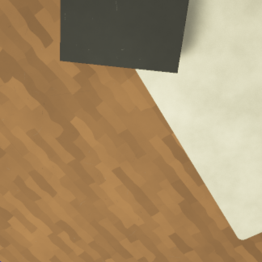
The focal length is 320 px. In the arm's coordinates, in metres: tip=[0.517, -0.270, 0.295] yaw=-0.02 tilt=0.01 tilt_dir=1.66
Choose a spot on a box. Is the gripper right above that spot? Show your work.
Box: pixel (123, 26)
Spot straight below the gripper: (141, 67)
Error right in the picture ≈ -0.019 m
Error up in the picture ≈ 0.050 m
Picture right, in the arm's axes = (cos(yaw), sin(yaw)) = (cos(-0.02), sin(-0.02)) = (1.000, -0.020)
Picture up, in the arm's axes = (-sin(yaw), cos(yaw)) = (0.020, 1.000)
Move = error right · picture right + error up · picture up = -0.019 · (1.000, -0.020) + 0.050 · (0.020, 1.000) = (-0.018, 0.050) m
New position = tip + move = (0.517, -0.270) + (-0.018, 0.050) = (0.499, -0.220) m
Distance to move = √((-0.018)² + 0.050²) = 0.053 m
Lined up (within 0.02 m)? 0.053 ≥ 0.02, so no
